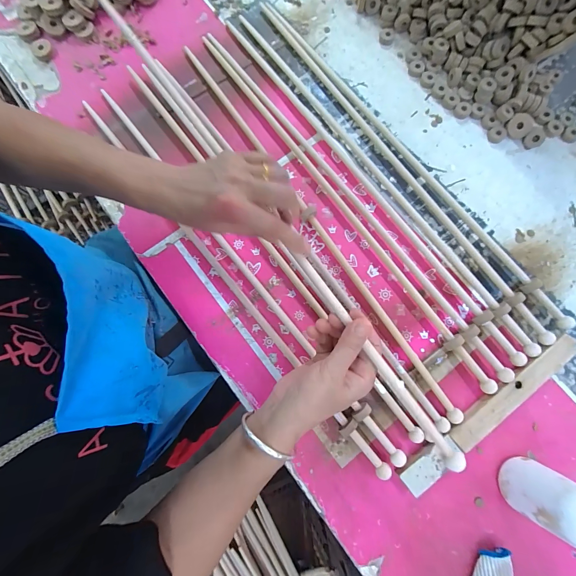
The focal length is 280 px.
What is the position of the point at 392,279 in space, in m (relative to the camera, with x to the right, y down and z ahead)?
(0.152, -0.013, 0.413)

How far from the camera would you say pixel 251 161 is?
27.7cm

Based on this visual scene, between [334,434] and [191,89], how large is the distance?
0.581 metres

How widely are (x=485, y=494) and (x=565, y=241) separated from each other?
372 millimetres

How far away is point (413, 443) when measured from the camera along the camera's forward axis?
370mm

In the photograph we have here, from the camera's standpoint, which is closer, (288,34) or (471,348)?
(471,348)

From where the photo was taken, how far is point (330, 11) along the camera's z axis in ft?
1.643

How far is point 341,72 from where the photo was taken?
1.575 ft

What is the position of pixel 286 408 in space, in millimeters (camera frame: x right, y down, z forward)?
(-1, 115, 271)

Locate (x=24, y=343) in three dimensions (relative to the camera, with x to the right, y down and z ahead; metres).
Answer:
(-0.191, 0.040, 0.205)

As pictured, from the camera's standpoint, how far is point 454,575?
33.5cm

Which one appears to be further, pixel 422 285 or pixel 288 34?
pixel 288 34

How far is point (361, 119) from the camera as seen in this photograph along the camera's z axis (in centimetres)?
45.9

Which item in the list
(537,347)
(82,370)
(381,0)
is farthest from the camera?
(381,0)

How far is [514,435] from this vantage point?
0.371m

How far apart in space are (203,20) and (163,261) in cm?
44.6

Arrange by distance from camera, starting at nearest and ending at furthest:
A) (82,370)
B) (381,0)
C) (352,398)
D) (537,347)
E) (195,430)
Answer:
(82,370) → (352,398) → (537,347) → (195,430) → (381,0)

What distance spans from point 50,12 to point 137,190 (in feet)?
1.611

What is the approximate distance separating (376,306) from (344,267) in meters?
0.073

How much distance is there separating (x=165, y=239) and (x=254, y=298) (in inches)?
6.37

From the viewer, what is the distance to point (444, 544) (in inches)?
13.53

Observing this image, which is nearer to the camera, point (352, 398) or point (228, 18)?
point (352, 398)

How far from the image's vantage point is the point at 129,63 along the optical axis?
0.480 meters
